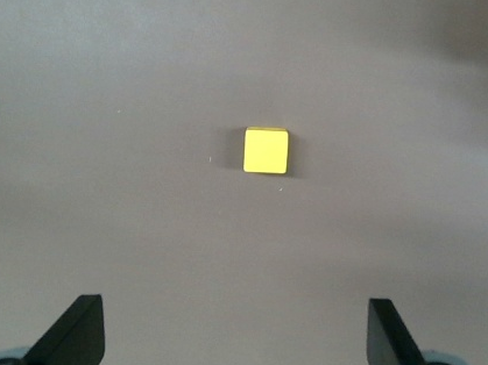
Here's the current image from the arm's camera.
### How far left or right of the fingertips is the yellow block at <264, 144>? No need to be exact.
right 1 cm

### Along the gripper's forward direction, how far do the fingertips have left to the yellow block at <264, 144>? No need to be exact.
37 cm

